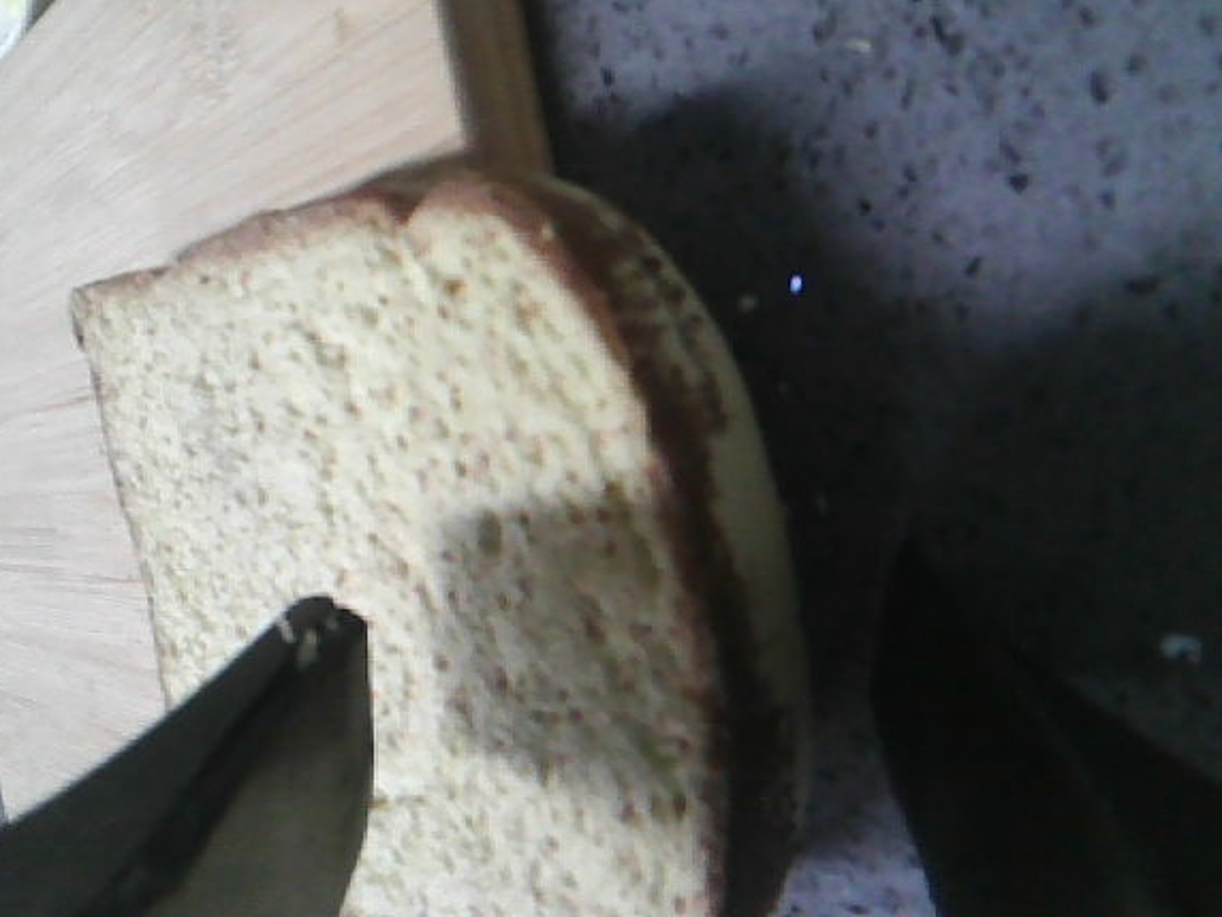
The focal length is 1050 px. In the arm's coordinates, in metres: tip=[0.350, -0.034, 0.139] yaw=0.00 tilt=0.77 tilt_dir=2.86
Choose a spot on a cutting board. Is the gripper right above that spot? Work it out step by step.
Cutting board: at (261, 50)
Going straight down, the gripper lands at: (620, 667)
Offset right in the image ≈ -0.092 m
Offset up in the image ≈ 0.077 m
Image right, in the arm's axes = (cos(yaw), sin(yaw)) = (cos(0.00), sin(0.00)) = (1.000, 0.000)
Image up, in the arm's axes = (-sin(yaw), cos(yaw)) = (0.000, 1.000)
Move = offset right * image right + offset up * image up = -0.092 * (1.000, 0.000) + 0.077 * (0.000, 1.000) = (-0.092, 0.077) m
Goal = tip + move = (0.350, -0.034) + (-0.092, 0.077) = (0.258, 0.043) m
Distance to move = sqrt((-0.092)^2 + 0.077^2) = 0.120 m
Lined up (within 0.02 m)? 0.120 >= 0.02, so no
